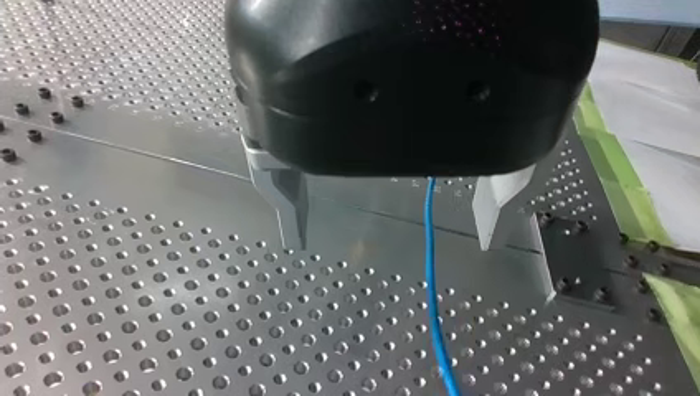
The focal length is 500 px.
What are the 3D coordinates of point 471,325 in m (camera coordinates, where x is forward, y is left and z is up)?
(0.339, -0.078, -0.076)

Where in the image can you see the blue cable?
(430, 273)

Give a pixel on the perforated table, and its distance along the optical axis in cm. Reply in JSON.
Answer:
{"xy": [124, 273], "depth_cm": 32.0}

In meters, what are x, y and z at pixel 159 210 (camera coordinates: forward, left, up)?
(0.363, 0.142, 0.002)

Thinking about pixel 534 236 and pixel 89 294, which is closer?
pixel 89 294

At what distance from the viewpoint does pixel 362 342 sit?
31.1 cm

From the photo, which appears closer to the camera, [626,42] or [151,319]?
[151,319]

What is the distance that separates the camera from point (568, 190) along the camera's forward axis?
501mm

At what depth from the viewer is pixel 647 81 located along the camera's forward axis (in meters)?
0.853

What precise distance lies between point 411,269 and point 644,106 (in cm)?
57.7

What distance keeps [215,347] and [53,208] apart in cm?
15.9

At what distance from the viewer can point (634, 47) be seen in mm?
1006

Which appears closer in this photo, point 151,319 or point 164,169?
point 151,319

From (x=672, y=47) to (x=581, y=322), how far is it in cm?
99.2

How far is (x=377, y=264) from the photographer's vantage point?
36.6cm

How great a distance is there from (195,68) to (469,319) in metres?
0.388

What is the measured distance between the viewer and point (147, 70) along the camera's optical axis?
514 millimetres

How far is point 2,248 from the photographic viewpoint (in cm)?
31.0

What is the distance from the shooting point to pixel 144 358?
274mm
